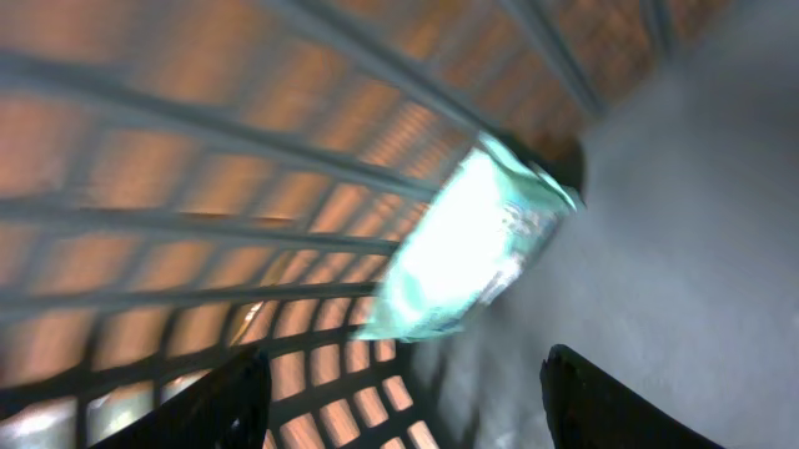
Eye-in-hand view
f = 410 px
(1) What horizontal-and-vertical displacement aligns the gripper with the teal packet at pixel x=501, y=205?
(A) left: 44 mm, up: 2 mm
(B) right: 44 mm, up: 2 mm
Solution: (B)
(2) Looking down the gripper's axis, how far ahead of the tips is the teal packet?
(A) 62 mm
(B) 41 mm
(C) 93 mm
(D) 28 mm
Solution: (C)
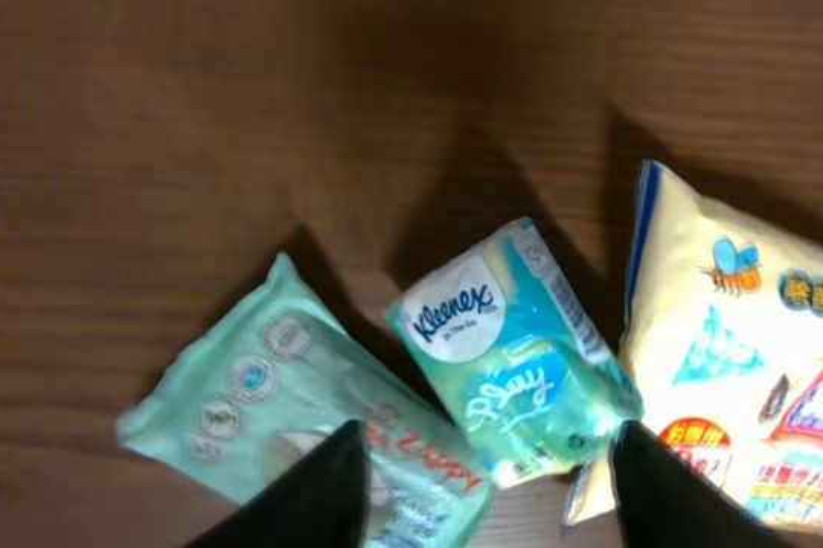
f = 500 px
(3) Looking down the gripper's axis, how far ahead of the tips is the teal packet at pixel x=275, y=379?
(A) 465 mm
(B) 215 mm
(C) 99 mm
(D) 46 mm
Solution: (D)
